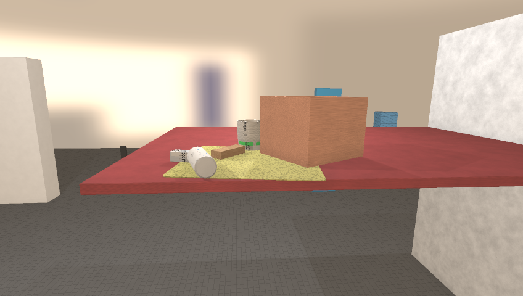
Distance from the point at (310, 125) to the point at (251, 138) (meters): 0.27 metres
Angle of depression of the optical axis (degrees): 11°
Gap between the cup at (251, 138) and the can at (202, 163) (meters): 0.21 metres
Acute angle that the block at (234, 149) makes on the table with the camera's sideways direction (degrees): 56°
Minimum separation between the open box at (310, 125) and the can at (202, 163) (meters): 0.21 metres
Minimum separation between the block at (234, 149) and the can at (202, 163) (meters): 0.07 metres
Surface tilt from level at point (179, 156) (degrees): 90°
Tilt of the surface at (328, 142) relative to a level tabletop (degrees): 90°
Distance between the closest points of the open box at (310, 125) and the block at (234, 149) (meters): 0.05 metres
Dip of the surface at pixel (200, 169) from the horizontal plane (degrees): 89°
